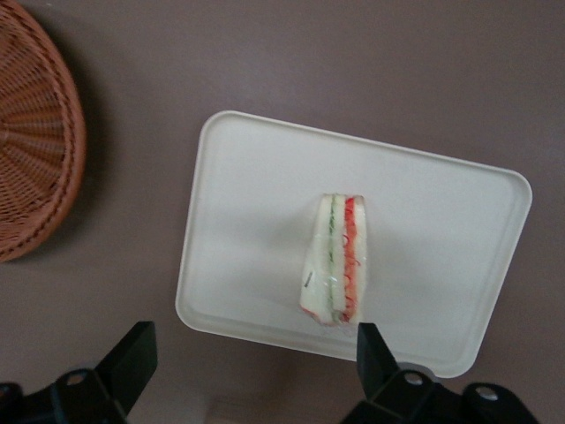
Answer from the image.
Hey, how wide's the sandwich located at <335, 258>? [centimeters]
I'd say 6.5 centimeters.
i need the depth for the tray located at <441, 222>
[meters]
It's about 0.395 meters away.
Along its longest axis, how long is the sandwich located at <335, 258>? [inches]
Somewhere around 5.7 inches.
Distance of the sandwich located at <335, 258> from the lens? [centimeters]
It's about 36.3 centimeters away.
